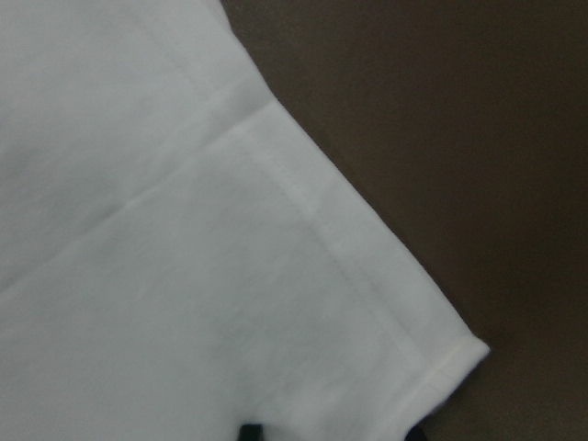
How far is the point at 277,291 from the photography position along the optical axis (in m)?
0.14

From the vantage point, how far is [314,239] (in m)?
0.15

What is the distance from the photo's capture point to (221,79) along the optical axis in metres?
0.15

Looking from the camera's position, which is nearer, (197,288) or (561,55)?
(197,288)

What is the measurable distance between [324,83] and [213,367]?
0.11m

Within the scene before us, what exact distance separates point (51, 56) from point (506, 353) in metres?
0.19

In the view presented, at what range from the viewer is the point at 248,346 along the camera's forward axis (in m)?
0.14

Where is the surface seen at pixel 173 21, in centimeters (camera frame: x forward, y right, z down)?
(14.7, -4.2, -6.9)

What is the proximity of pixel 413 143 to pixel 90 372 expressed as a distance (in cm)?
13.6

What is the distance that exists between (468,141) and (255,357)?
110mm

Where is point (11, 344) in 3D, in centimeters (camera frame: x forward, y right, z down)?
(13.5, -9.1, 4.0)

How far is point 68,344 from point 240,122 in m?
0.09

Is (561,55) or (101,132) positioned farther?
(561,55)

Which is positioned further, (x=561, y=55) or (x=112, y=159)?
(x=561, y=55)

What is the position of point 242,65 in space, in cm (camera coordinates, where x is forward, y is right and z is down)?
(14.9, -1.9, -5.4)

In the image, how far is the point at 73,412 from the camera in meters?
0.14

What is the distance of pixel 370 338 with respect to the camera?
0.482 ft

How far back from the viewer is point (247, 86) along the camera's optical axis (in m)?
0.15

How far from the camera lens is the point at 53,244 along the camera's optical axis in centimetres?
13.8

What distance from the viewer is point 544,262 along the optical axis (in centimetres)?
15.8

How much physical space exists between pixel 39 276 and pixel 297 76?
0.361 ft
